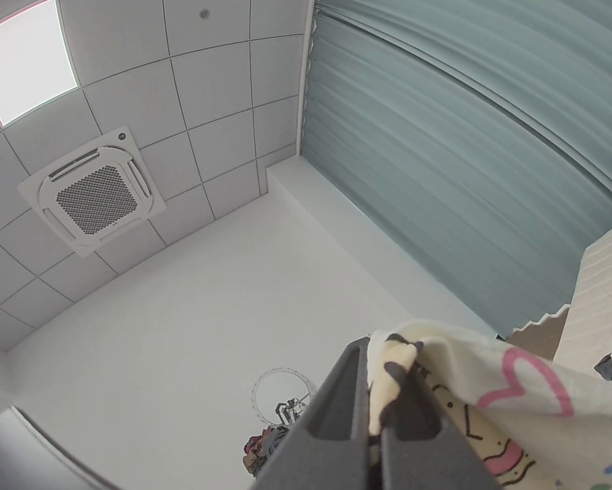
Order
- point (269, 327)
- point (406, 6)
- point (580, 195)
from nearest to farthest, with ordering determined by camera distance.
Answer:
point (580, 195) < point (406, 6) < point (269, 327)

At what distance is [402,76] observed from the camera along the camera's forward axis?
4.533 feet

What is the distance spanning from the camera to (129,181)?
1.906 m

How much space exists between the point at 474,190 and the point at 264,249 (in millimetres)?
2058

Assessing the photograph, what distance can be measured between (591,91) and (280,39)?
7.070ft

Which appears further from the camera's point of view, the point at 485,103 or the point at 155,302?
the point at 155,302

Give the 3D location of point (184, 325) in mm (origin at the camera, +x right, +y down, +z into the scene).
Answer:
(-1116, 738, 2345)

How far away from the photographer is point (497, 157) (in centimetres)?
116.7

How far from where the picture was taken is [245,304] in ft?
8.091

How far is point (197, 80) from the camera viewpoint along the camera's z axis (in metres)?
1.663

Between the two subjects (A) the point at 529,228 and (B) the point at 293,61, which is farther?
(B) the point at 293,61

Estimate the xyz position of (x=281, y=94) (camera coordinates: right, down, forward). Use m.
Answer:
(-0.282, -1.372, 2.207)

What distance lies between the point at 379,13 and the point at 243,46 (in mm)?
1036

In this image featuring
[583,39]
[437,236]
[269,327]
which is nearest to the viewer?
[583,39]

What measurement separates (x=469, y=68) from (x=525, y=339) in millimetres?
2019

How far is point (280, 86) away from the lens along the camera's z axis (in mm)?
2124

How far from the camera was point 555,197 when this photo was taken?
979mm

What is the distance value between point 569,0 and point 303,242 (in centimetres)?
281.2

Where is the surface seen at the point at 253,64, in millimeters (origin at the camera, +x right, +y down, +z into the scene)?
(-487, -1405, 1808)

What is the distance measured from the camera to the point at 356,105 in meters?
1.874

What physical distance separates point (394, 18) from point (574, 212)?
1.597m

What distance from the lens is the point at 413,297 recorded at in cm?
212.1

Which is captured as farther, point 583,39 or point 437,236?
point 437,236
